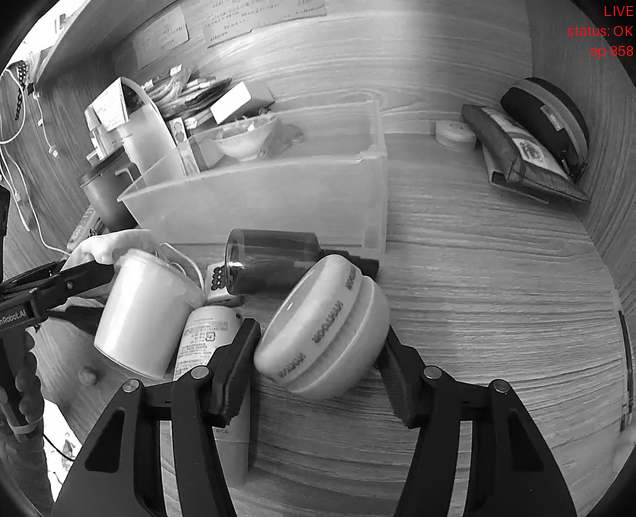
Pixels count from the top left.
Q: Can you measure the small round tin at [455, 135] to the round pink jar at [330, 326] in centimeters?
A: 32.8
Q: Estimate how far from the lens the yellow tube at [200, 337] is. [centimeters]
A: 12.3
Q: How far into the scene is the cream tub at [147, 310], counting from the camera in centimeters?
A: 11.4
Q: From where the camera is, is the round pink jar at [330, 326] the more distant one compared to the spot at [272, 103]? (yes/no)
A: No
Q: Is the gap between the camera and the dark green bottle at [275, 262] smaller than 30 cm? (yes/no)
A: Yes
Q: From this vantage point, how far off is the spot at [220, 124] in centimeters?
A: 31.2
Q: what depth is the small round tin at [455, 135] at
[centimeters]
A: 26.2
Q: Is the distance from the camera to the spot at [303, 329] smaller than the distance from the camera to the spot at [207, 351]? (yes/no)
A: Yes
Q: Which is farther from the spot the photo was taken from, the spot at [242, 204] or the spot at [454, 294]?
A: spot at [242, 204]
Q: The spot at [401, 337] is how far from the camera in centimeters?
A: 13.1
